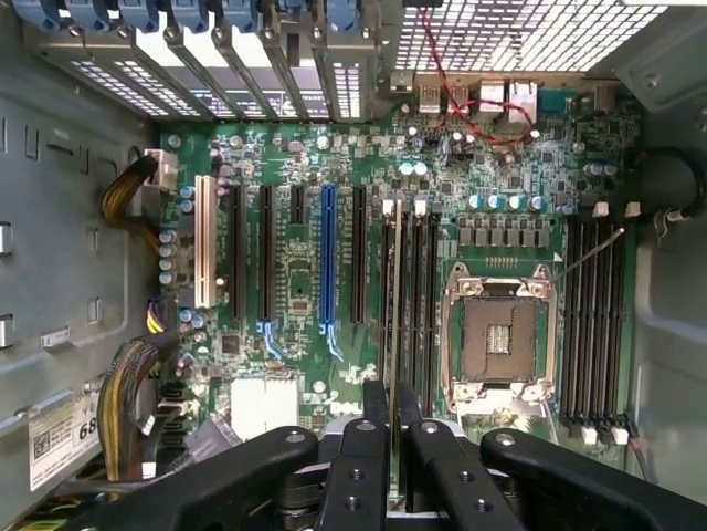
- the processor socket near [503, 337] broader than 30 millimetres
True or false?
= True
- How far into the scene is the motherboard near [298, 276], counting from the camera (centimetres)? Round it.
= 29
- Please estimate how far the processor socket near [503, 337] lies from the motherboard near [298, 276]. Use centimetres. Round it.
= 14
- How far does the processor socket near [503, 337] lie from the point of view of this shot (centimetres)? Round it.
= 29
